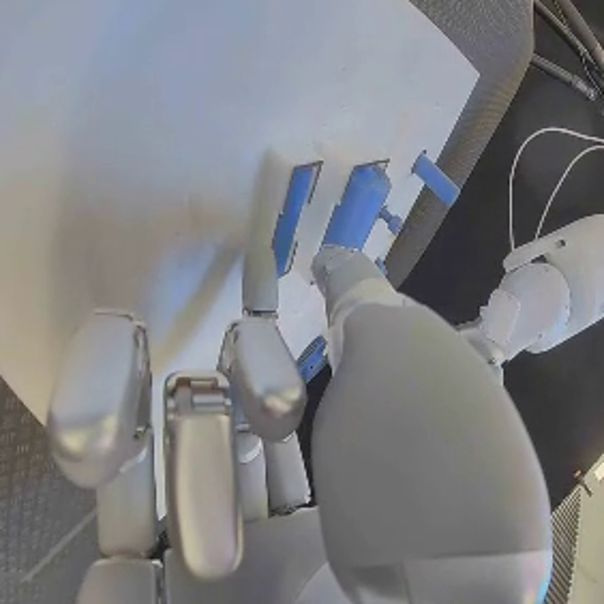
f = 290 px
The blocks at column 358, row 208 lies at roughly 139 mm from the camera.
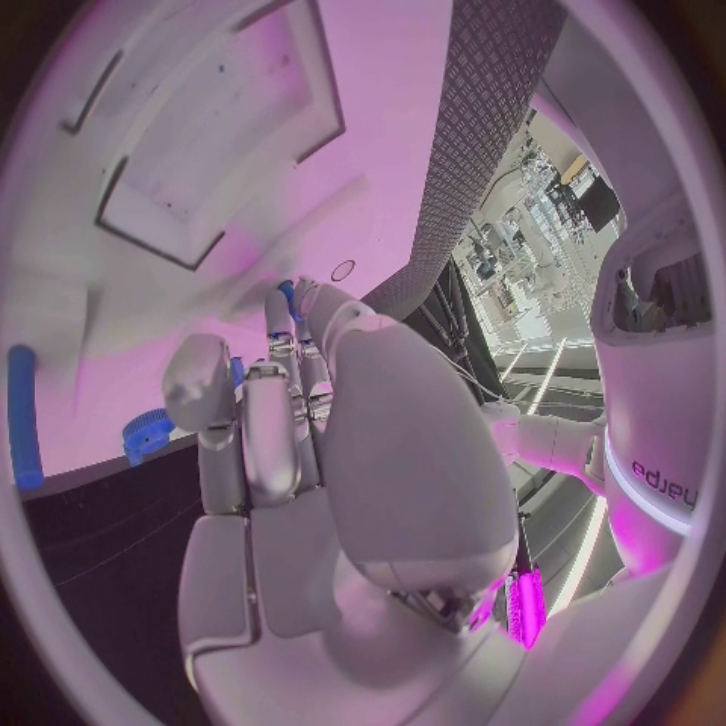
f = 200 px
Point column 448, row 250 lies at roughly 297 mm from the camera.
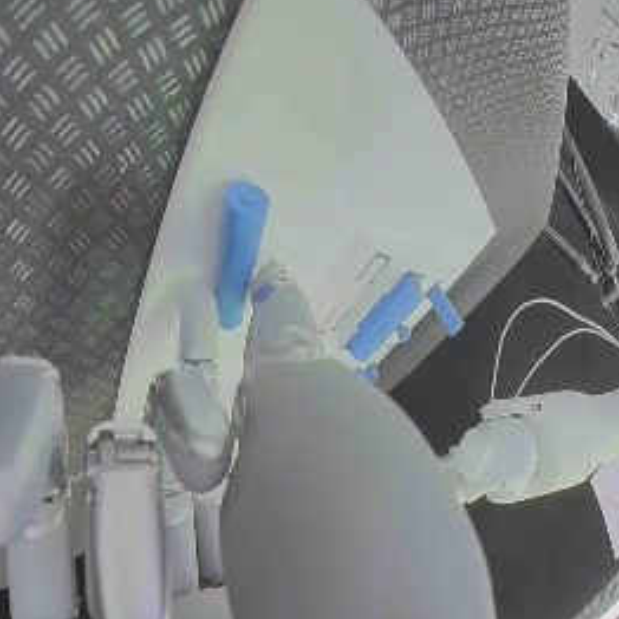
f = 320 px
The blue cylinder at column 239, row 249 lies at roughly 114 mm from the camera.
